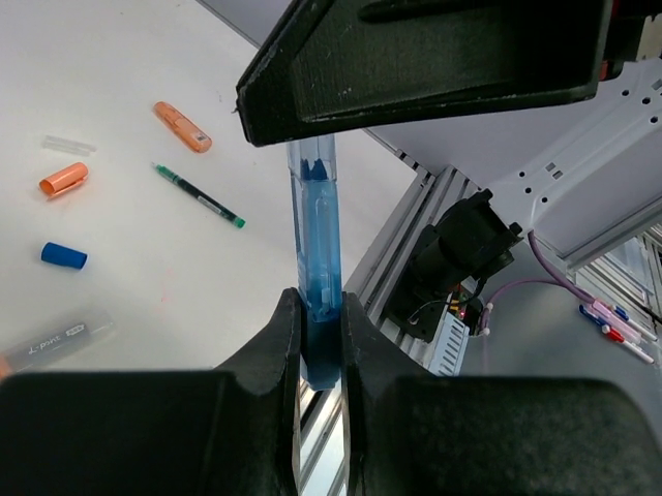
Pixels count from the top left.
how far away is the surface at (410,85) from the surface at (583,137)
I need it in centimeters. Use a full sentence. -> The distance separating the surface at (583,137) and the surface at (410,85) is roughly 37.1 cm.
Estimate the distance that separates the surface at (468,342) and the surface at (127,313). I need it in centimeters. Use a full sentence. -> From the surface at (468,342) to the surface at (127,313) it is 40.0 cm.
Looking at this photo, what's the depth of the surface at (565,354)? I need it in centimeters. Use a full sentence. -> Judging by eye, the surface at (565,354) is 60.1 cm from the camera.
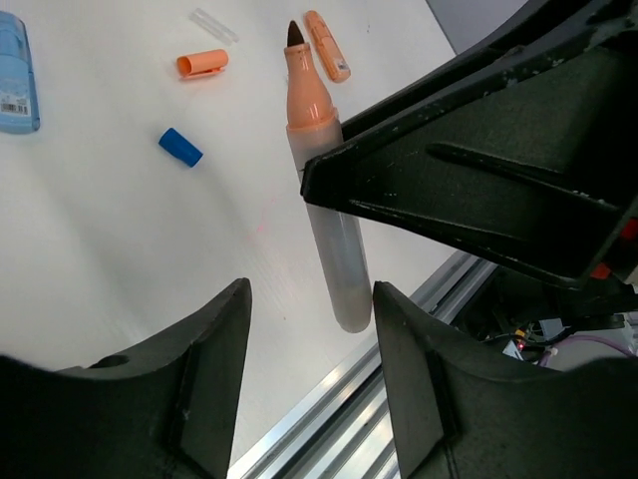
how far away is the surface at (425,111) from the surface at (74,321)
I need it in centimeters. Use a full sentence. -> The distance separating the surface at (74,321) and the surface at (425,111) is roughly 24.2 cm.
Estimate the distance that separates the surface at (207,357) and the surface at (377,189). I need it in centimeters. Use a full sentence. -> From the surface at (207,357) to the surface at (377,189) it is 6.2 cm.
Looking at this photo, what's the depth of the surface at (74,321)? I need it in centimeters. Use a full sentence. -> Judging by eye, the surface at (74,321) is 23.8 cm from the camera.
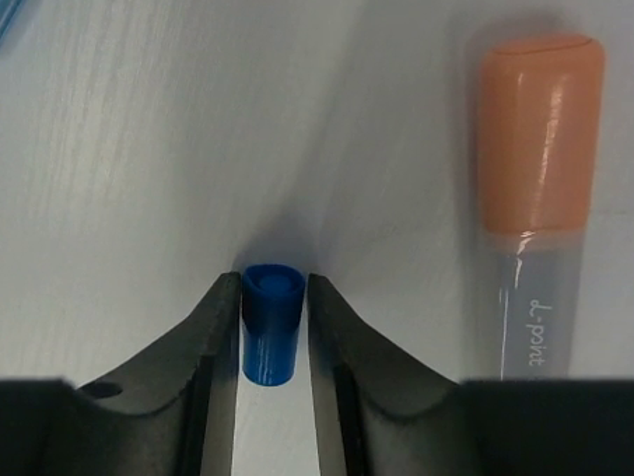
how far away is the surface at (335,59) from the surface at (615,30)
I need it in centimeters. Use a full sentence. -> The distance separating the surface at (615,30) and the surface at (335,59) is roughly 6.0 cm.
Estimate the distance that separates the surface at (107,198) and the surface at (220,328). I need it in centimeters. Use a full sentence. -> From the surface at (107,198) to the surface at (220,328) it is 5.7 cm.
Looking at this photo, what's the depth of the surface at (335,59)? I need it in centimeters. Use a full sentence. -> Judging by eye, the surface at (335,59) is 12.2 cm from the camera.
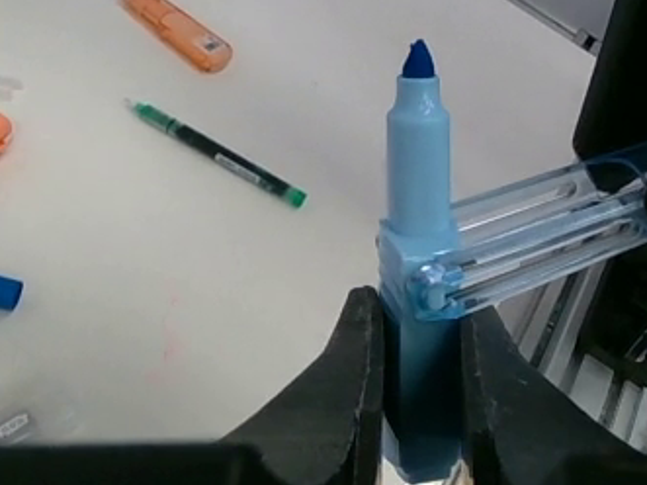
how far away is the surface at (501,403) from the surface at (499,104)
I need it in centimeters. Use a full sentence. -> The distance separating the surface at (499,104) and the surface at (501,403) is roughly 52.8 cm.
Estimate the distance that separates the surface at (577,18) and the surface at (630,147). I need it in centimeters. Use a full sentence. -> From the surface at (577,18) to the surface at (630,147) it is 67.7 cm.
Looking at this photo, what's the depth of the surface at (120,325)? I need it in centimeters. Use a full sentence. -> Judging by eye, the surface at (120,325) is 39.6 cm from the camera.
